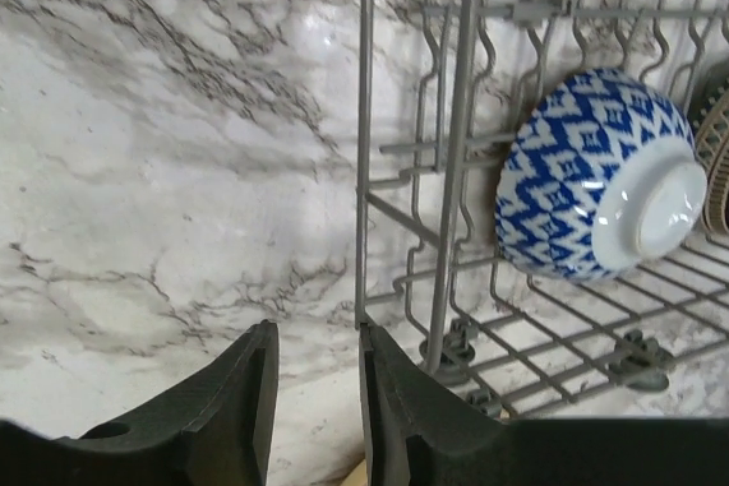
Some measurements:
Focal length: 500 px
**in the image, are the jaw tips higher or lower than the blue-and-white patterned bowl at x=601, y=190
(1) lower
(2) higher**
1

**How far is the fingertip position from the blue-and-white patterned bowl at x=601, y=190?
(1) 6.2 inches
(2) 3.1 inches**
1

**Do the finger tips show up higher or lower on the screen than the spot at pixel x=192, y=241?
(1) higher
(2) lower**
2

